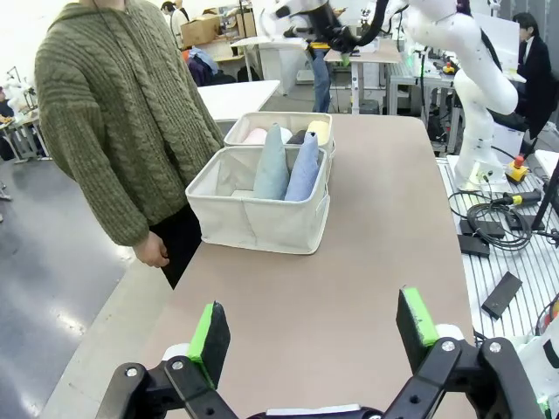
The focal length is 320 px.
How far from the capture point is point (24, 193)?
10.266 feet

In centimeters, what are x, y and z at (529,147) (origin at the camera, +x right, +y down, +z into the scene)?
(222.7, -57.3, 211.7)

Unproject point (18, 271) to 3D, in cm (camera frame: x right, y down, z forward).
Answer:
(-224.0, 50.4, 205.4)

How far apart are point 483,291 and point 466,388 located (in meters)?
0.769

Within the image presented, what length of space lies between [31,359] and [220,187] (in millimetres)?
1805

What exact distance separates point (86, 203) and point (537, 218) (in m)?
3.316

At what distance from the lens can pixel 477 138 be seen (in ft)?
2.981

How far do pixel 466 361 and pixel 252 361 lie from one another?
473 millimetres

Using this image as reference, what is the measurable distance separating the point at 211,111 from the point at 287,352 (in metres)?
1.296

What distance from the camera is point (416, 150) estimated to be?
95.5cm

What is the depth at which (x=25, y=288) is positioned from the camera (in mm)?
1887

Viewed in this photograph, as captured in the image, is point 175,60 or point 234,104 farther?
point 234,104

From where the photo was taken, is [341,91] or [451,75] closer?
[451,75]

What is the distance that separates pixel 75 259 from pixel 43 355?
33.85 inches

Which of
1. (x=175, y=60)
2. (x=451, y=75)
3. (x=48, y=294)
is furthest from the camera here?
(x=451, y=75)

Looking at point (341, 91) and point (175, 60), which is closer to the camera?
point (175, 60)

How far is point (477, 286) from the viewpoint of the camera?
2.268 ft

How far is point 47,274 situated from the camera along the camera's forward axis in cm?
198.9

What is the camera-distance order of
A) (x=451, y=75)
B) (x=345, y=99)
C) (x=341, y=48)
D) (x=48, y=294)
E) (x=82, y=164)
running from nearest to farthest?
(x=82, y=164)
(x=341, y=48)
(x=48, y=294)
(x=451, y=75)
(x=345, y=99)

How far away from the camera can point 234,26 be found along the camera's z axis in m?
3.406

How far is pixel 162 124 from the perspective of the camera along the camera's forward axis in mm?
686

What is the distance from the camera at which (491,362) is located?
0.239 feet

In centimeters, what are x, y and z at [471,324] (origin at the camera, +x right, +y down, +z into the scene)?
(35.4, 20.3, 47.7)
